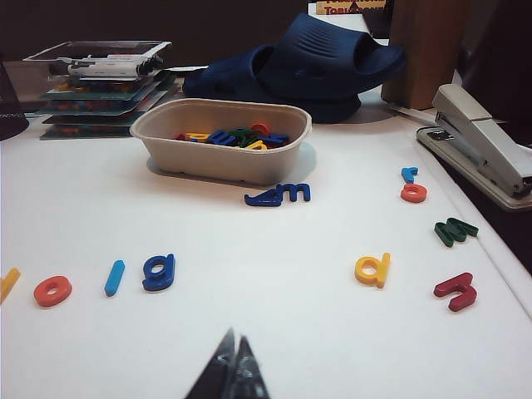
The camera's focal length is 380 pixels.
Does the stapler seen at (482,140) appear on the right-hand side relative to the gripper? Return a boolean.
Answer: True
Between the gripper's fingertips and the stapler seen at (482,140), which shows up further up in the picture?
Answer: The stapler seen at (482,140)
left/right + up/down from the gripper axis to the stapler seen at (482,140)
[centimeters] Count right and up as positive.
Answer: 20.2, -5.9
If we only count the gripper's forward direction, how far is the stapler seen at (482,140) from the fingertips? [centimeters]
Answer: 27.4
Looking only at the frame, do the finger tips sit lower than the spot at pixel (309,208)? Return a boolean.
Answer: True
